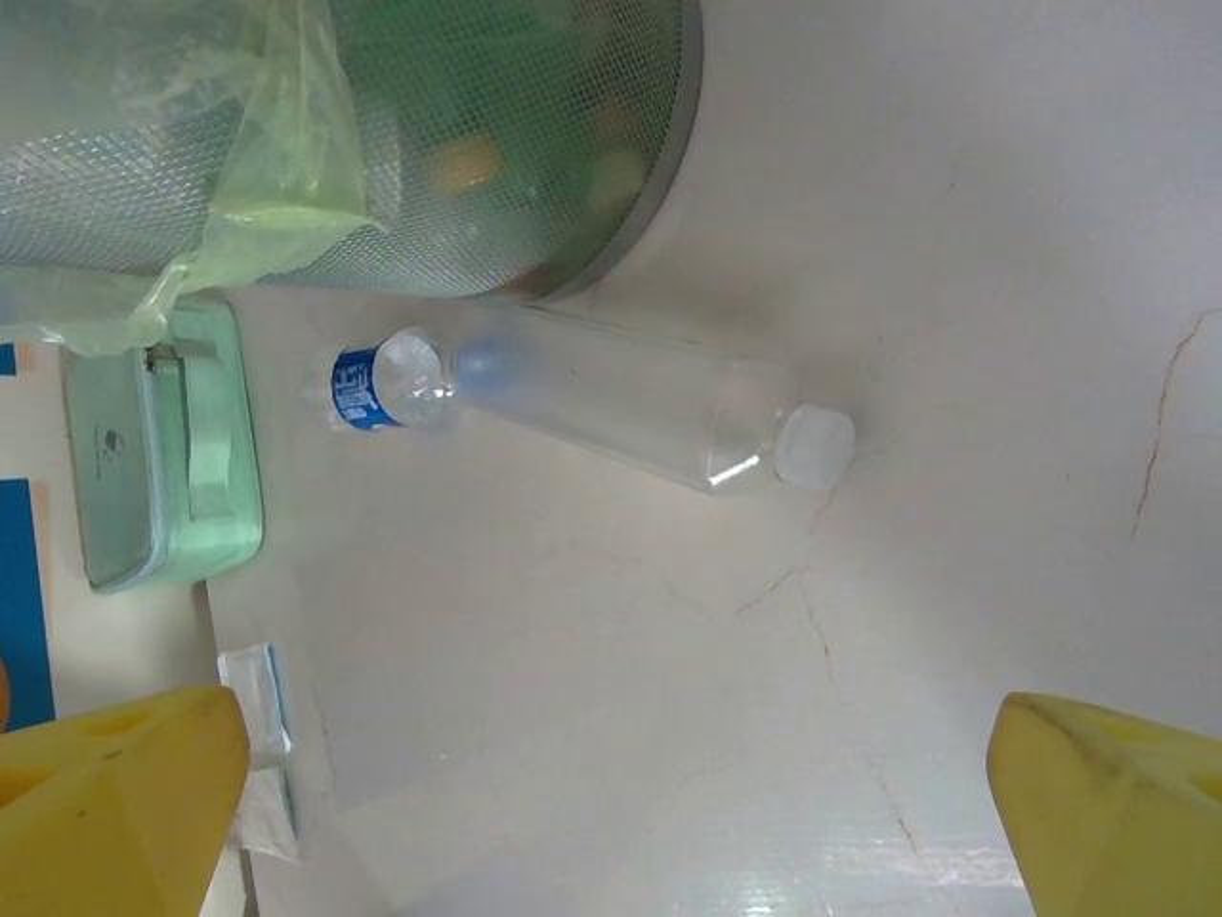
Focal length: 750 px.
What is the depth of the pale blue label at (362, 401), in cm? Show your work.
Actual size ≈ 5.0 cm
Edge pixels: (348, 350), (371, 429)
Apparent size = √((371 - 348)² + (429 - 350)²) = 82 px
Distance from the camera = focal length × actual size / apparent size = 750 × 5.0 / 82 = 45.7 cm
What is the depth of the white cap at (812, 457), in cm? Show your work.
Actual size ≈ 2.9 cm
Edge pixels: (804, 485), (827, 410)
Apparent size = √((827 - 804)² + (485 - 410)²) = 78 px
Distance from the camera = focal length × actual size / apparent size = 750 × 2.9 / 78 = 27.9 cm
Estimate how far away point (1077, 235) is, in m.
0.252
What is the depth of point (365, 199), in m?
0.255
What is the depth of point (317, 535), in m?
0.610
